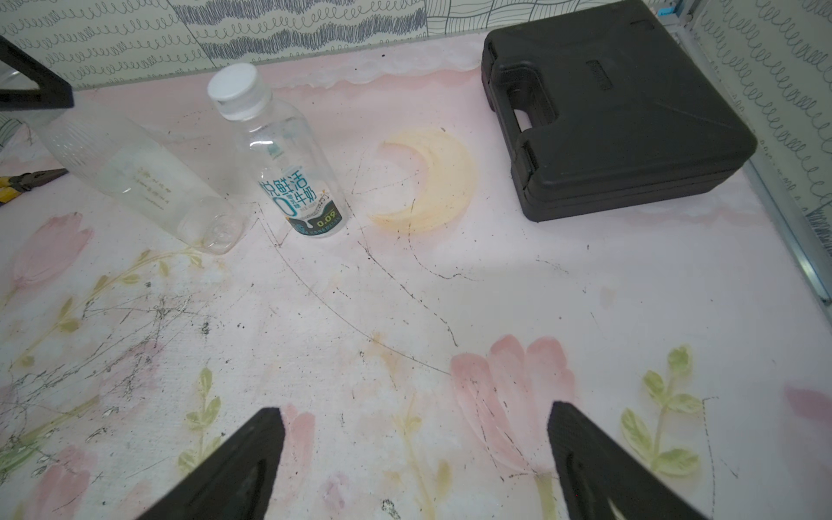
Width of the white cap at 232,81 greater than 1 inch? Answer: yep
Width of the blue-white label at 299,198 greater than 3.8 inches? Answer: nope
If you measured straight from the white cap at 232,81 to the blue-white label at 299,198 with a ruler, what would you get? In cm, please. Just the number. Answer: 9.6
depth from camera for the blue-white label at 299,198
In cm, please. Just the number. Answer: 27.5
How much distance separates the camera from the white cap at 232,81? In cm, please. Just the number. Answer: 21.4
